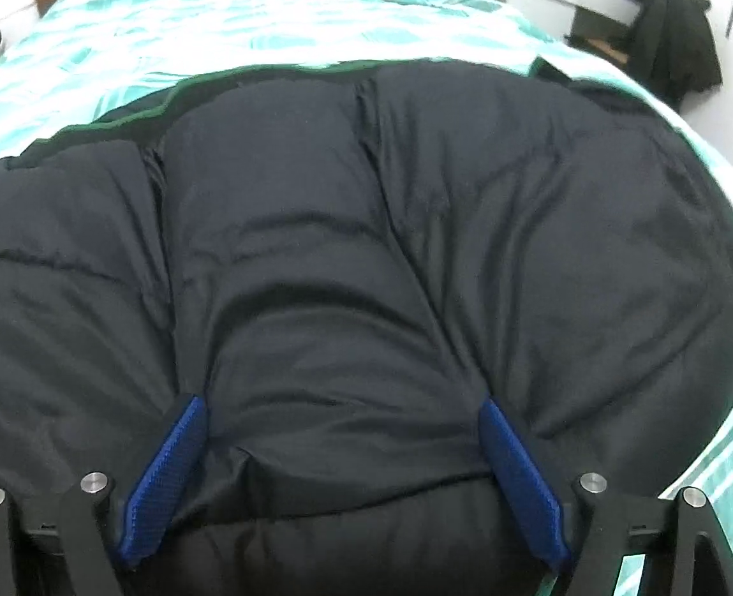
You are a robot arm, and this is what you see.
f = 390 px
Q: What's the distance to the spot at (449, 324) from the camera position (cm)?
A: 13.0 cm.
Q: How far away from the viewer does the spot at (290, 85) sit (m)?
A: 0.176 m.
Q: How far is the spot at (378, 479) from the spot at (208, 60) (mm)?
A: 500 mm.
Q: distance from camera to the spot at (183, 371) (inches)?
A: 4.6 in.
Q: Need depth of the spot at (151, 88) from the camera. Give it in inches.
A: 13.3 in.
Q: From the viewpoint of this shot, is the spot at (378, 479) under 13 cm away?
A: Yes.
